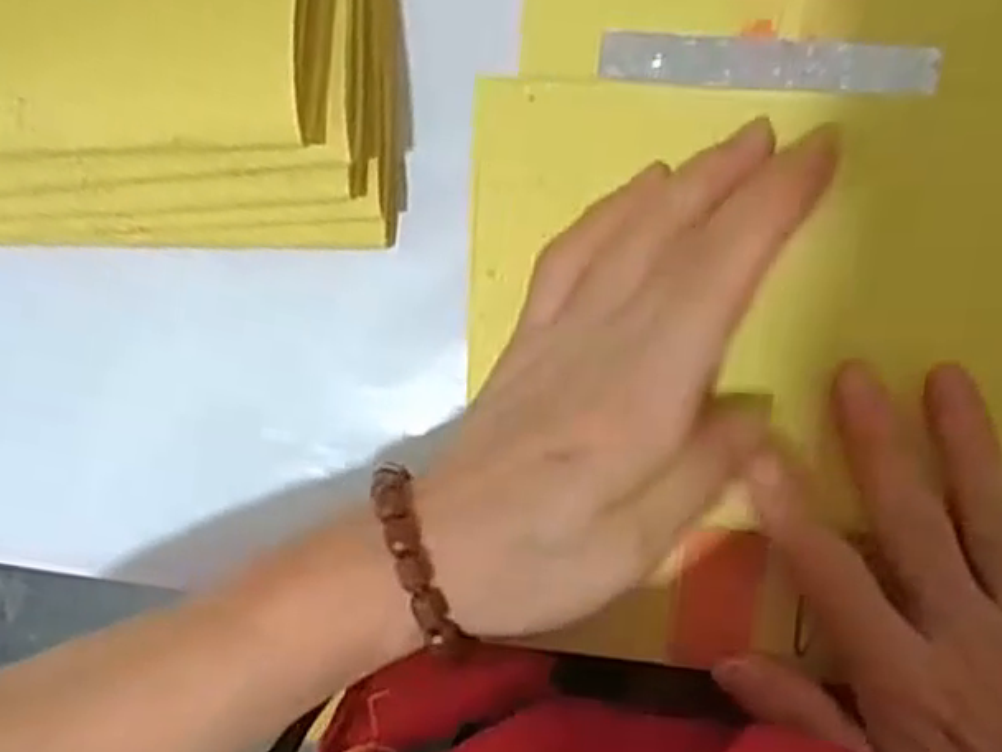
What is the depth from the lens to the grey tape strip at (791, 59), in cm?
28.8
